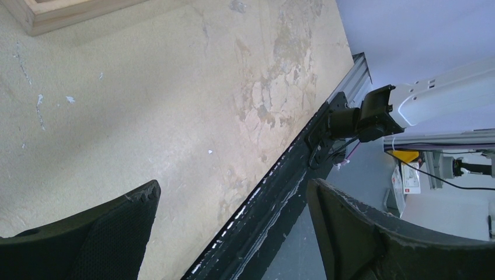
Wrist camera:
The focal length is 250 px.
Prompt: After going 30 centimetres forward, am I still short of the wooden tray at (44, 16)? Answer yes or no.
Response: No.

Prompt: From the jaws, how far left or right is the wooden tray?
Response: For the wooden tray: 14.5 centimetres to the left.

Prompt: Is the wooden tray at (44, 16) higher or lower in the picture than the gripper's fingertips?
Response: In the picture, the wooden tray at (44, 16) appears higher than the gripper's fingertips.

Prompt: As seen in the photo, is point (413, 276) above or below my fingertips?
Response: Point (413, 276) appears below the fingertips in the photo.

